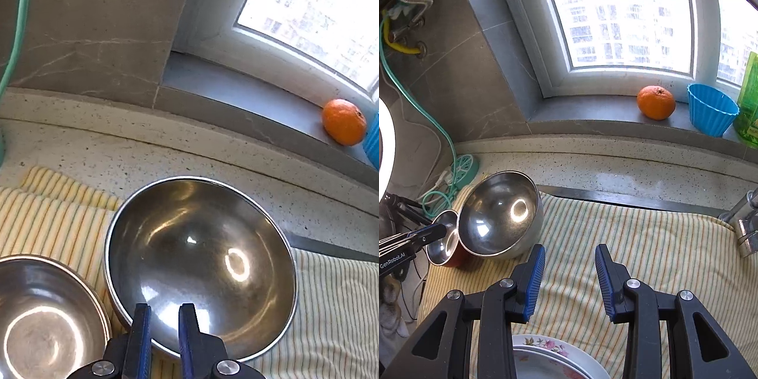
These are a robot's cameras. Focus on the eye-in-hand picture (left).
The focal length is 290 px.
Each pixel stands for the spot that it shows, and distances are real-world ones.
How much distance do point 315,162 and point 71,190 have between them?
346mm

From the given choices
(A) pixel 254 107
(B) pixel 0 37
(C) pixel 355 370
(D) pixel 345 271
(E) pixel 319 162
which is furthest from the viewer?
(E) pixel 319 162

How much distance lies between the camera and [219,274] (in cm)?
22.5

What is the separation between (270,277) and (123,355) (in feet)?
0.549

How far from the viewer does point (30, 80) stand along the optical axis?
316mm

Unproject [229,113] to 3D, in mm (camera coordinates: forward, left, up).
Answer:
(367, -52, 99)

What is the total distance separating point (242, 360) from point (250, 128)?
0.300 meters

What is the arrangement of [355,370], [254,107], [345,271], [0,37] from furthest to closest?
[254,107] > [345,271] > [0,37] > [355,370]

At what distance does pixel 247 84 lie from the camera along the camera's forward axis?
1.348ft

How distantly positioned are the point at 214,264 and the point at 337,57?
433mm

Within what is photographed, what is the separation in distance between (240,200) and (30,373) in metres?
0.213

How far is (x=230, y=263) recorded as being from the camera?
0.230 metres

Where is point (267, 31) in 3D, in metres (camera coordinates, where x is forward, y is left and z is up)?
(0.406, -0.127, 0.259)

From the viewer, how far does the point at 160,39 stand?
0.287m

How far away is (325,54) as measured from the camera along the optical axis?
424 millimetres

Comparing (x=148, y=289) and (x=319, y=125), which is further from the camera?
(x=319, y=125)

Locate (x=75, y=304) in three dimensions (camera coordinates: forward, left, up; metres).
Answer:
(0.168, 0.075, -0.074)

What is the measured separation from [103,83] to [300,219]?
0.324 metres

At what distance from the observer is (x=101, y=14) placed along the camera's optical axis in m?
0.260

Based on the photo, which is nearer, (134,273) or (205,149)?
(134,273)

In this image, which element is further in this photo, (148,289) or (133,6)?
(133,6)

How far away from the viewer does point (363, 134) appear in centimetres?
37.8

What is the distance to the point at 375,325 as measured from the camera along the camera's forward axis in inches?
11.51
